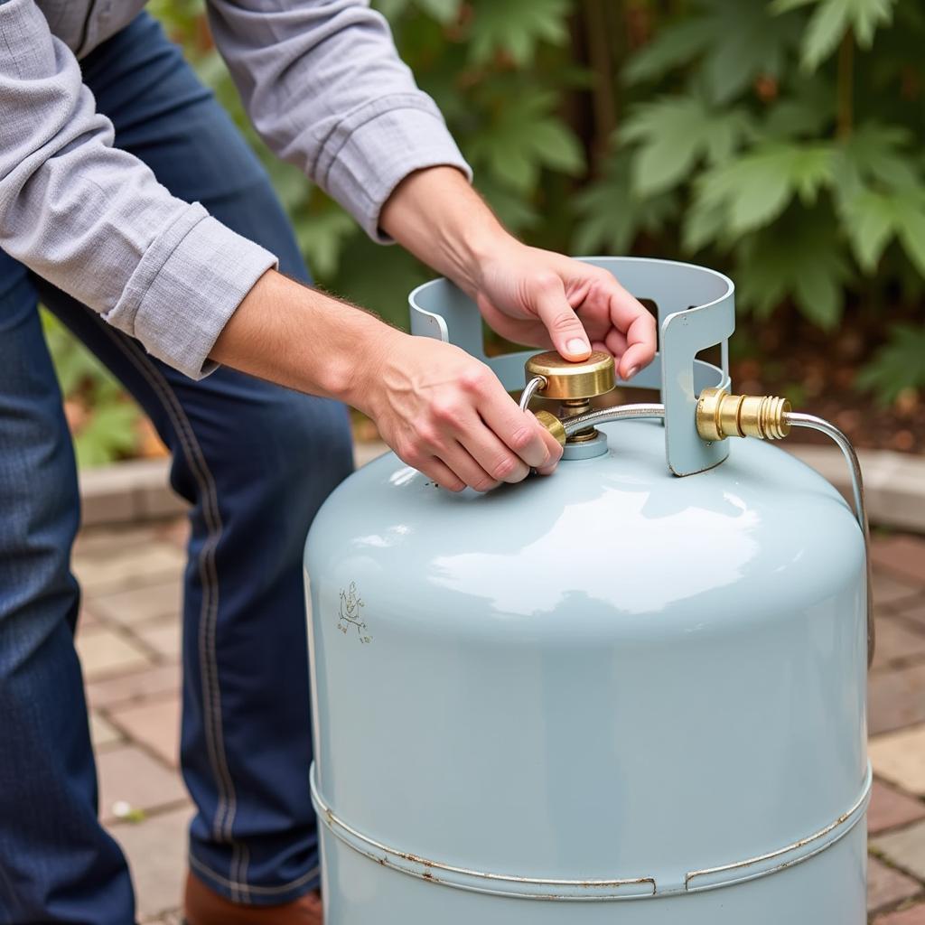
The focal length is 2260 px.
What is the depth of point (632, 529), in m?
1.273
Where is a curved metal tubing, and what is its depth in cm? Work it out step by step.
Position in the image: (857, 498)
Opposite edges: (818, 417), (869, 667)
Size in the image = sqrt((869 - 818)^2 + (667 - 417)^2) = 255 px
Physical size: about 15.4 cm
Distance = focal length * physical size / size in the image = 2260 * 15.4 / 255 = 136.5 cm
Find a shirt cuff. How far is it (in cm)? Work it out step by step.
Position in the image: (189, 290)
Opposite edges: (148, 350), (229, 228)
Size in the image = sqrt((229 - 148)^2 + (350 - 228)^2) = 146 px
Physical size: about 8.6 cm
Distance = focal length * physical size / size in the image = 2260 * 8.6 / 146 = 133.1 cm
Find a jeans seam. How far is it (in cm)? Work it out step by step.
Position in the image: (208, 608)
Opposite edges: (98, 316), (245, 899)
Size in the image = sqrt((245 - 98)^2 + (899 - 316)^2) = 601 px
Physical size: about 43.8 cm
Distance = focal length * physical size / size in the image = 2260 * 43.8 / 601 = 164.7 cm
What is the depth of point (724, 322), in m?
1.336
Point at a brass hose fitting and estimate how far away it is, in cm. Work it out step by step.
Position in the image: (741, 415)
Opposite edges: (696, 413), (786, 418)
Size in the image = sqrt((786 - 696)^2 + (418 - 413)^2) = 90 px
Physical size: about 5.3 cm
Distance = focal length * physical size / size in the image = 2260 * 5.3 / 90 = 133.1 cm
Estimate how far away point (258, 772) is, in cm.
164.9
